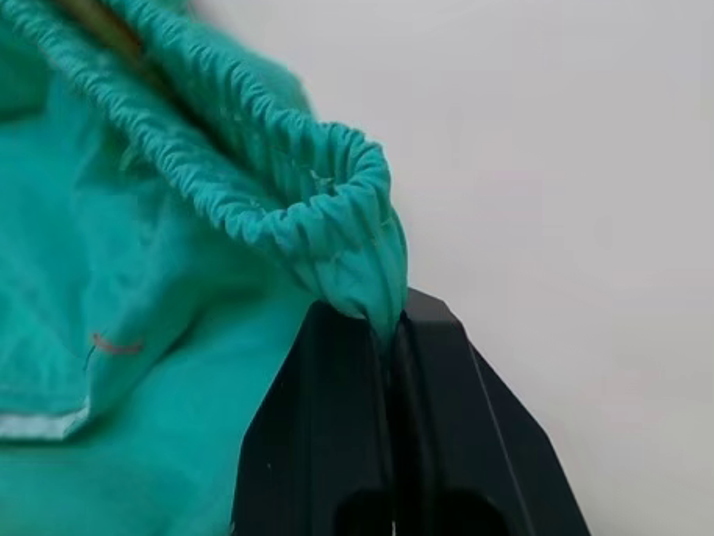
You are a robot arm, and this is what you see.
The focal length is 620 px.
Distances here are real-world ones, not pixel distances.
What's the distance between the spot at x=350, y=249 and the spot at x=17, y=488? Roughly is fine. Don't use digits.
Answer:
nine centimetres
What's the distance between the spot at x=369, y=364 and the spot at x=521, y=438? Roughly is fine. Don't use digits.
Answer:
two centimetres
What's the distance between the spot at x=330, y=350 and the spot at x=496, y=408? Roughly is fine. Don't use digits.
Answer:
two centimetres
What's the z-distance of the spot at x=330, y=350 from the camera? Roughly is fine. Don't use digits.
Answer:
seven centimetres
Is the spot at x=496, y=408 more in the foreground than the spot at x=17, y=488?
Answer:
yes
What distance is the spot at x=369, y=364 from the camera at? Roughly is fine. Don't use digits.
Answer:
seven centimetres
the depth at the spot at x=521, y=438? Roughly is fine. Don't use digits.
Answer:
seven centimetres
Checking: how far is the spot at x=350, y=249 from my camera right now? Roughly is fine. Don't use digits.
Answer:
eight centimetres
